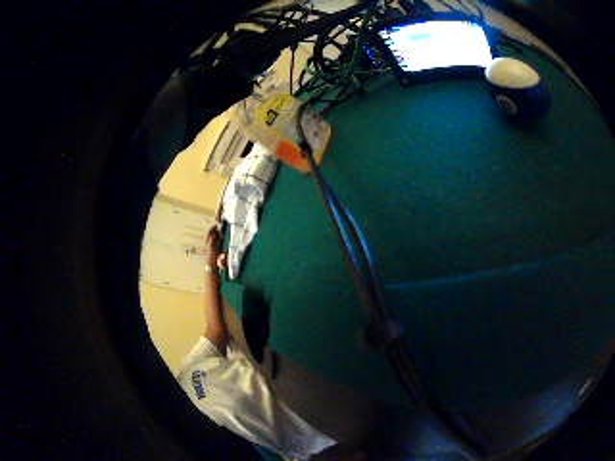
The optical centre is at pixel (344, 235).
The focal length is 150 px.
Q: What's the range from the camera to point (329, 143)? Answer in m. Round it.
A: Roughly 0.18 m from the viewpoint.
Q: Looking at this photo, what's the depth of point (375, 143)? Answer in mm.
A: Around 126 mm.
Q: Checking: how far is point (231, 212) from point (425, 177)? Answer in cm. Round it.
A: About 36 cm, straight-line.
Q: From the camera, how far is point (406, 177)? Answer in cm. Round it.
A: It's about 10 cm away.
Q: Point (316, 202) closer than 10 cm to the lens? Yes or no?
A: No
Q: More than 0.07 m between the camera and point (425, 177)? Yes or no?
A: Yes
